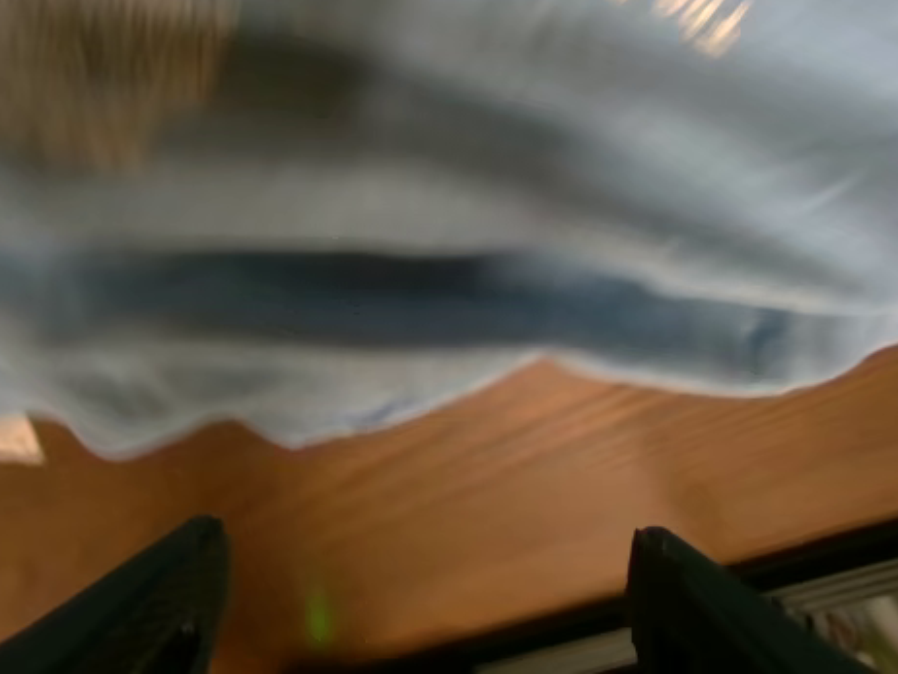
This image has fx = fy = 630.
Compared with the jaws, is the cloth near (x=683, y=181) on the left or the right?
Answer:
right
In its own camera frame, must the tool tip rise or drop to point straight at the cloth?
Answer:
up
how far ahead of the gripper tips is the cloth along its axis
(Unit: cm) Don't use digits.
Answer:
nine centimetres
